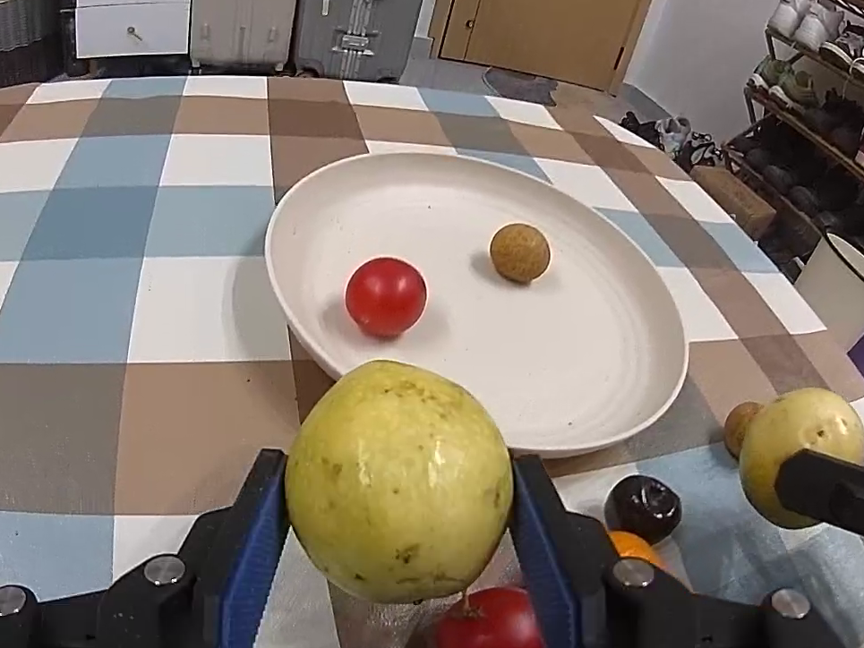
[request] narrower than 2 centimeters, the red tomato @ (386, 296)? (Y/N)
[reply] N
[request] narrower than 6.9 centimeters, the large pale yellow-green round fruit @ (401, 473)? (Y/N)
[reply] Y
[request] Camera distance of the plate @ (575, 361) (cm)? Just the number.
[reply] 24.3
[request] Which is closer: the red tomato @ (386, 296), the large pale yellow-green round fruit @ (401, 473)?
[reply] large pale yellow-green round fruit
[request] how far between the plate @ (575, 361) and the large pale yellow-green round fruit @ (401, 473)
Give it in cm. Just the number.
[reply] 16.9
